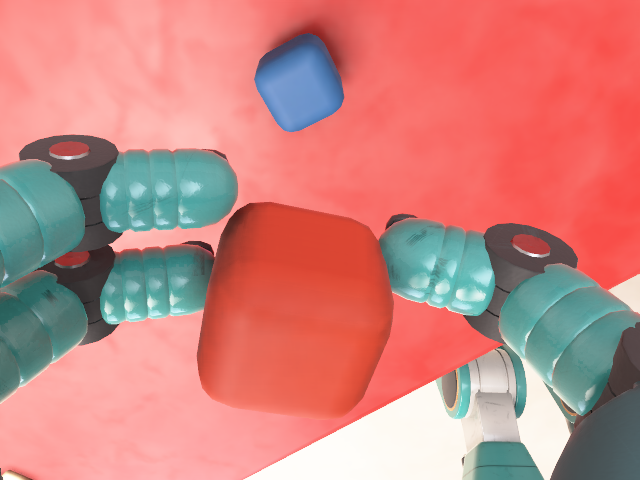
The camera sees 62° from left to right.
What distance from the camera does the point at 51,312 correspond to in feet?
0.311

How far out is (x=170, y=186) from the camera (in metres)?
0.095

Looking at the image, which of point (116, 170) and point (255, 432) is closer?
point (116, 170)

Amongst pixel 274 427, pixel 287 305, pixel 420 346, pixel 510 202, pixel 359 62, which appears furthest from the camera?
pixel 274 427

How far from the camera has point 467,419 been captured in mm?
773

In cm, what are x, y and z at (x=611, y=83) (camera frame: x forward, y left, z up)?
(26.1, -14.4, 7.7)

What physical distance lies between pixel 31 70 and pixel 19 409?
0.254 metres

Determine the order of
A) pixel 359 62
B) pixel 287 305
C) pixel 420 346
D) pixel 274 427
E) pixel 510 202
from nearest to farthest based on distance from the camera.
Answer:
pixel 287 305 → pixel 359 62 → pixel 510 202 → pixel 420 346 → pixel 274 427

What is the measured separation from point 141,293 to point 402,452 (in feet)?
5.293

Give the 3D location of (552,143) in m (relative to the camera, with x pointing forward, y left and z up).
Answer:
(0.277, -0.122, 0.051)

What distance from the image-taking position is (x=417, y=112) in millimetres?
267

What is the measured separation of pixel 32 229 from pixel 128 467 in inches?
15.76

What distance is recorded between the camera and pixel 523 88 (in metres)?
0.262

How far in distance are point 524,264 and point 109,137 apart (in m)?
0.234

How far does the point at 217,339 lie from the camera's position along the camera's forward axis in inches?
3.66

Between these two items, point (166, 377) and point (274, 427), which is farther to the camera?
point (274, 427)

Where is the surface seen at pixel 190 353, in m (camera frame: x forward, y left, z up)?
(0.355, 0.087, -0.076)

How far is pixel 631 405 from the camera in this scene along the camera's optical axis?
72mm

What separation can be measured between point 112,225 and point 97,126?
19.7cm

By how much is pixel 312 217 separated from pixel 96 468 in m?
0.405

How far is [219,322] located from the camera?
0.091m

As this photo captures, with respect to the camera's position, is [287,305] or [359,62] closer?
[287,305]

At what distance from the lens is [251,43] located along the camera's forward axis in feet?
0.815
